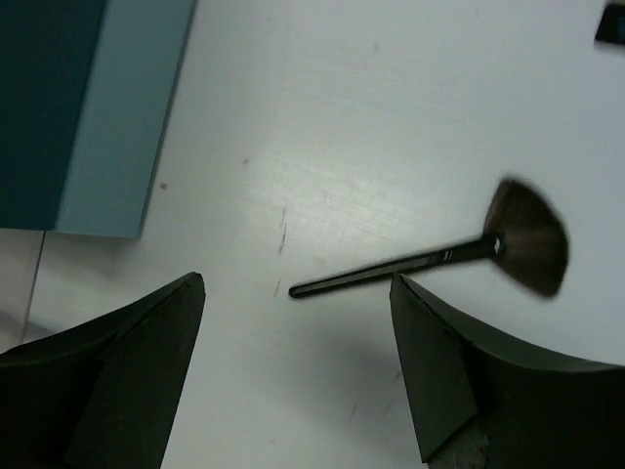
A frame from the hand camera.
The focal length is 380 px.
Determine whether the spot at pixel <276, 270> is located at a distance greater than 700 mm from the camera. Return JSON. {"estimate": false}
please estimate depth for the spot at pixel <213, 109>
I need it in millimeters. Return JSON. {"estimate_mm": 305}
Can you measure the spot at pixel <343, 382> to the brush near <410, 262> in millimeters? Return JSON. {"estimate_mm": 99}
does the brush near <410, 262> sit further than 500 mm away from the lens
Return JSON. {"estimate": false}
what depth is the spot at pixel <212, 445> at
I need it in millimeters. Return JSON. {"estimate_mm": 293}
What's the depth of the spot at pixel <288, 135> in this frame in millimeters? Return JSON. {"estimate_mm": 291}
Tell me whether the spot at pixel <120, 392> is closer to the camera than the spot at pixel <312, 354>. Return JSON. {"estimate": true}
